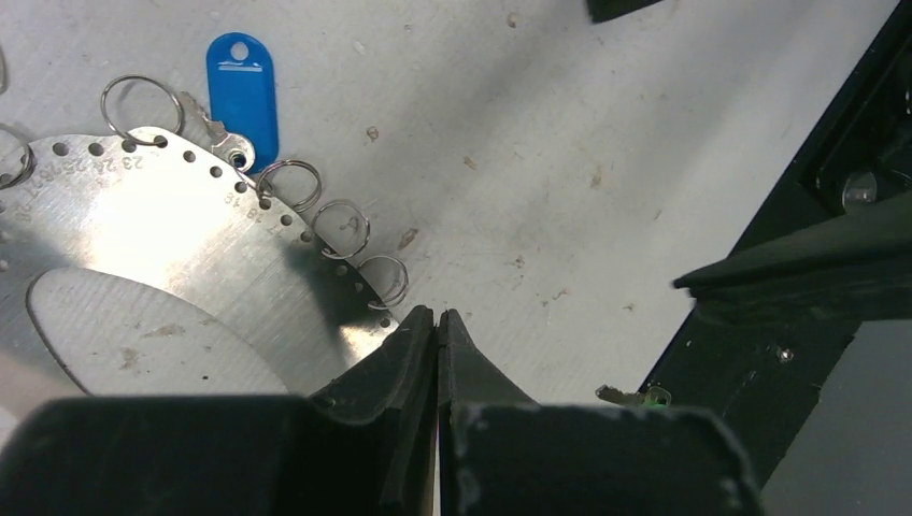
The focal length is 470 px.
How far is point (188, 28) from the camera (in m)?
0.159
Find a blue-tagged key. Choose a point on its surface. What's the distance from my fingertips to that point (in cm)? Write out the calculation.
Where the fingertips would meet: at (437, 316), depth ≈ 14.9 cm
Blue-tagged key: at (239, 61), depth ≈ 16.5 cm
Ahead = object depth - fingertip depth = 16.5 - 14.9 = 1.6 cm
Right of the fingertips ≈ -7.1 cm
Down from the fingertips ≈ -8.9 cm
Total distance = √(ahead² + right² + down²) = √(1.6² + (-7.1)² + (-8.9)²) = 11.5 cm
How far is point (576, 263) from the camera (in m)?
0.228
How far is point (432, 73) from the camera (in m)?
0.190
